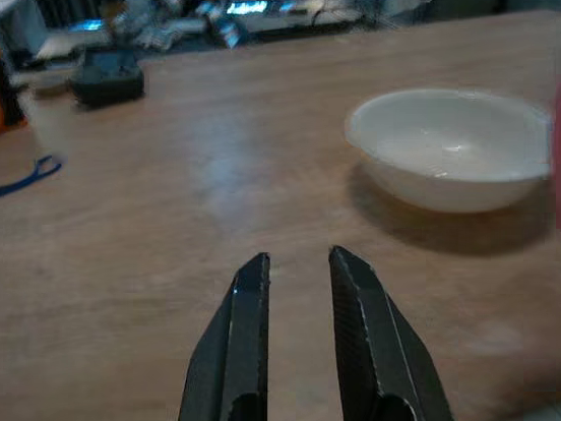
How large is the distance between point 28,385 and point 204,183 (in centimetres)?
19.9

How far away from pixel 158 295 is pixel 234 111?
284 millimetres

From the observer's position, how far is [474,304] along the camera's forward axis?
0.247 metres

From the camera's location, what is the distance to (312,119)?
45.7cm

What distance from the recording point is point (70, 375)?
0.720ft

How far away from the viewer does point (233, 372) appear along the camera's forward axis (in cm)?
6.8

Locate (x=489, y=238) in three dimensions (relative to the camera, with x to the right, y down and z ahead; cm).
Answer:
(14.2, 1.9, 28.9)

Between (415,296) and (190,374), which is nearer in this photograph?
(190,374)

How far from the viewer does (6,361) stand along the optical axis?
22.7 centimetres

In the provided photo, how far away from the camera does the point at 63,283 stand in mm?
272

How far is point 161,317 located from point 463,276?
18.8cm

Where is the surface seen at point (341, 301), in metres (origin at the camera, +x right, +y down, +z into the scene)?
(0.014, 0.020, 0.094)

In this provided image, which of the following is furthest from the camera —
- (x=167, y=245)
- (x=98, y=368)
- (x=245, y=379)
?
(x=167, y=245)

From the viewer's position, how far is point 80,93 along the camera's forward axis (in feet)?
1.704

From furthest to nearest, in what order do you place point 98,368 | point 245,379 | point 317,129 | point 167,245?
point 317,129
point 167,245
point 98,368
point 245,379

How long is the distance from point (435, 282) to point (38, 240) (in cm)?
28.3

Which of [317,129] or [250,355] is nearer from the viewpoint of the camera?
[250,355]

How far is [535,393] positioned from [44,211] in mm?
355

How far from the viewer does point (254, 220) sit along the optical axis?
1.043ft

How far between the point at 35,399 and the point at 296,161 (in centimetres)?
26.7

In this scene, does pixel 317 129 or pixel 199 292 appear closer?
pixel 199 292

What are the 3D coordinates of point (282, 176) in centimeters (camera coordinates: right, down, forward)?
(0.2, -3.1, 36.6)

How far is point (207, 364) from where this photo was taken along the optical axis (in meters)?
0.072
